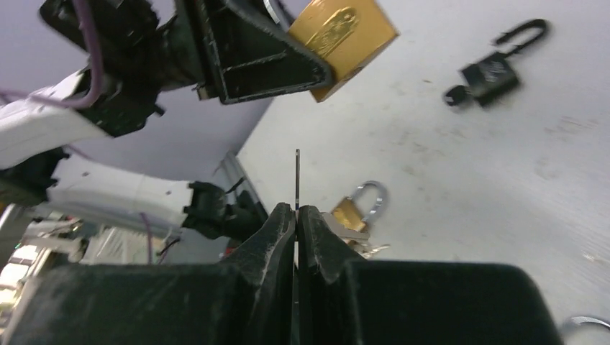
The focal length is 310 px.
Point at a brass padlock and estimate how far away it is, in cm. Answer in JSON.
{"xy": [346, 212], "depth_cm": 45.5}
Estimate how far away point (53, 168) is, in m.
0.448
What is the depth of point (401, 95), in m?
0.485
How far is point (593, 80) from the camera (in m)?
0.304
